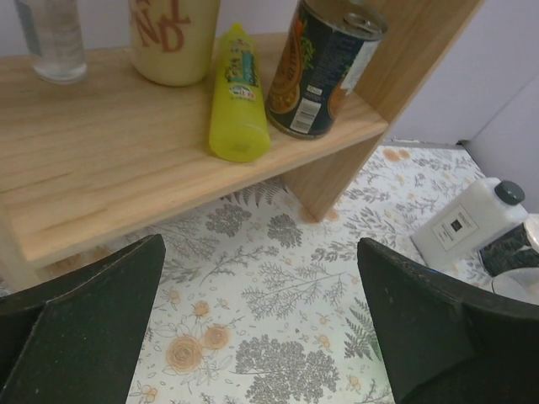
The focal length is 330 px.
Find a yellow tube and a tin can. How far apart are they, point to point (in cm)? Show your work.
Yellow tube: pixel (238, 97), depth ≈ 27.5 cm
Tin can: pixel (324, 63), depth ≈ 26.1 cm
Gap in the image plane ≈ 7.3 cm
Depth gap = 27.5 - 26.1 = 1.4 cm
Total distance = sqrt(gap in the image plane^2 + depth gap^2) = sqrt(7.3^2 + 1.4^2) = 7.4 cm
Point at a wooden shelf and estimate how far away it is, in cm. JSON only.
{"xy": [101, 160], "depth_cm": 24.5}
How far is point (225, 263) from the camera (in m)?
0.460
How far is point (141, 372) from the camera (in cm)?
35.5
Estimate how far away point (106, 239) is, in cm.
22.1
